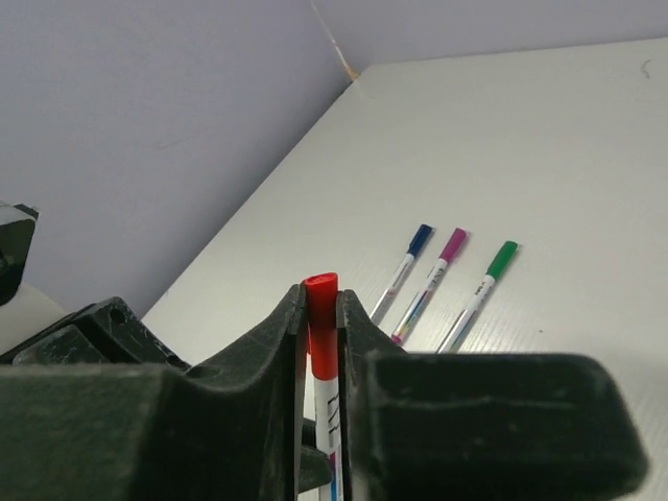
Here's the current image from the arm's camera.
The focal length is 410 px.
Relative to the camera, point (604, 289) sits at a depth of 325 mm.
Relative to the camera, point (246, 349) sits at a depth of 88 mm.
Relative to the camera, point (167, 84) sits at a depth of 618 mm.
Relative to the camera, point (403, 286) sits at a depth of 425 mm.
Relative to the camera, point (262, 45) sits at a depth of 707 mm.
